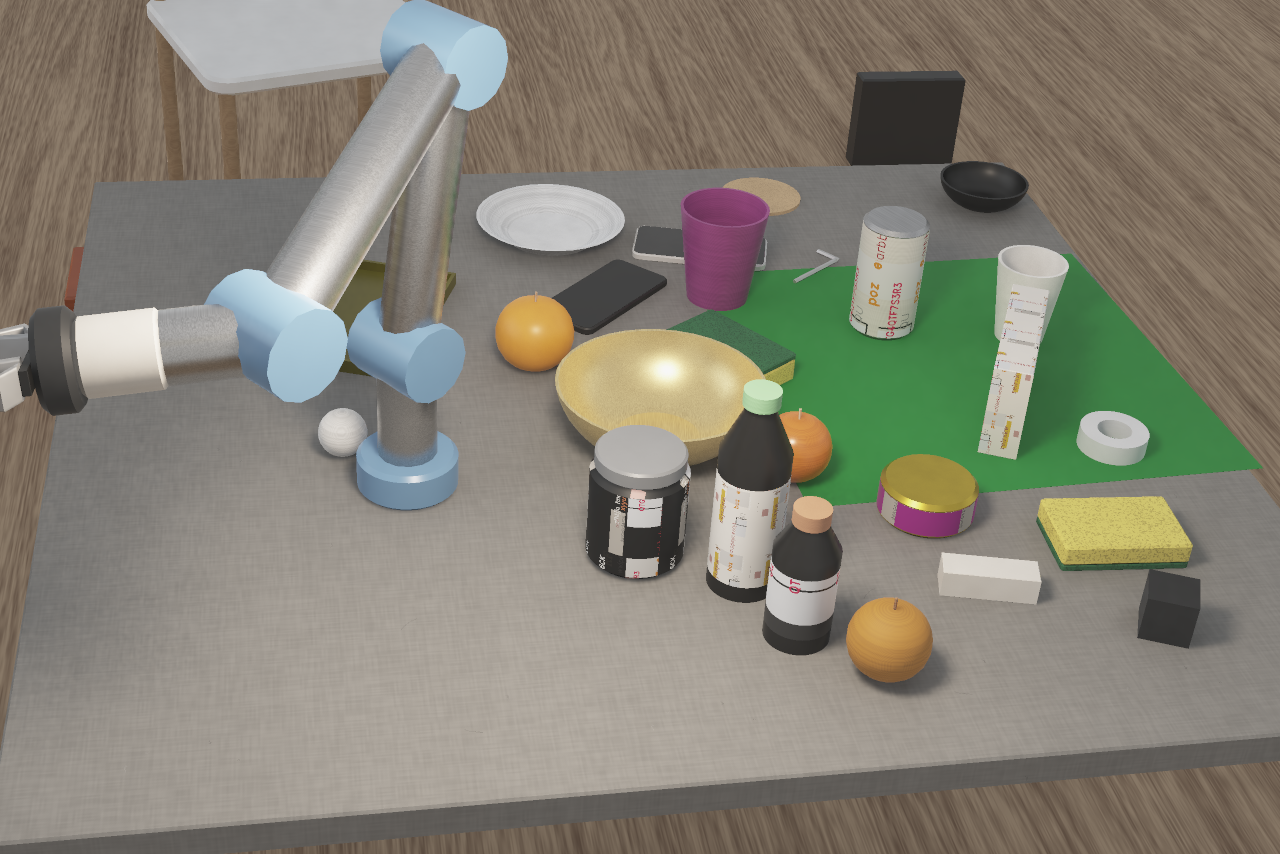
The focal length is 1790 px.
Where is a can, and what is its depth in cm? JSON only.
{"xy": [889, 272], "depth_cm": 176.4}
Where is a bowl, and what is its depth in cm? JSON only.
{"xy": [656, 386], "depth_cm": 168.1}
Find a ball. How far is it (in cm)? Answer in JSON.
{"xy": [342, 432], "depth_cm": 155.3}
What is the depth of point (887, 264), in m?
1.760
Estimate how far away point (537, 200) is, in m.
2.002
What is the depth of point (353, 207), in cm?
122.8
